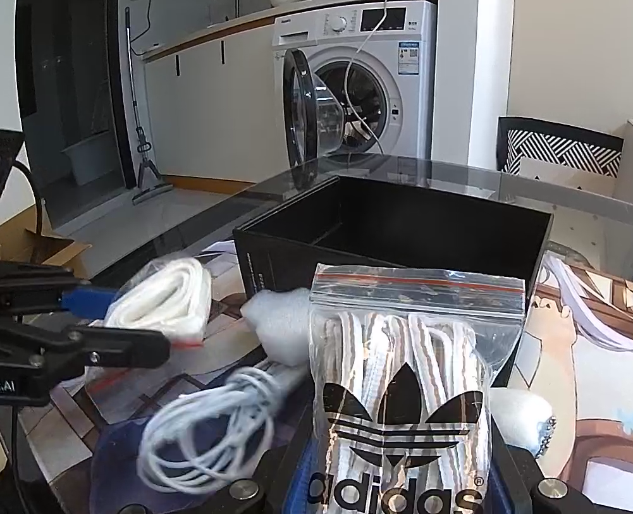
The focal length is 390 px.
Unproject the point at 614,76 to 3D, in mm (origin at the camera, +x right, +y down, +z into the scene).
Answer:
(1096, -792, 1078)

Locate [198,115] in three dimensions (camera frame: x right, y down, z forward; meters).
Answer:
(-0.649, -0.762, 1.916)

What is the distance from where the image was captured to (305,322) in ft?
0.657

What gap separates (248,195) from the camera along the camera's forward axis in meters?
0.556

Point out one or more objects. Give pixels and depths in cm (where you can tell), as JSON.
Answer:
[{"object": "loose white cable", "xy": [207, 433]}, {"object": "washing machine", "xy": [359, 79], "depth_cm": 120.3}, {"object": "box", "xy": [396, 236], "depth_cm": 30.8}]

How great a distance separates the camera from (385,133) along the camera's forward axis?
123.7cm

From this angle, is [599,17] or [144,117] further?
[144,117]

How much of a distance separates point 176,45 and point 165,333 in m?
2.158

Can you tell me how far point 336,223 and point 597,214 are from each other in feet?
1.285

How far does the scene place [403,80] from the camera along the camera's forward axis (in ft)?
3.672

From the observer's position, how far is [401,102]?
3.791ft

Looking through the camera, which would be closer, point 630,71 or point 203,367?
point 203,367

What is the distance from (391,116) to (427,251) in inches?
40.39

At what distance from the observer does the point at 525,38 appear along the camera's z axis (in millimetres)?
1254

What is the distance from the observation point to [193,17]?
2106 millimetres

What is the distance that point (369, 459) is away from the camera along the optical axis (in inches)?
3.41

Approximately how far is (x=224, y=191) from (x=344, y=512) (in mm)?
2088

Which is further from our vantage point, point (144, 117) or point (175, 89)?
point (144, 117)
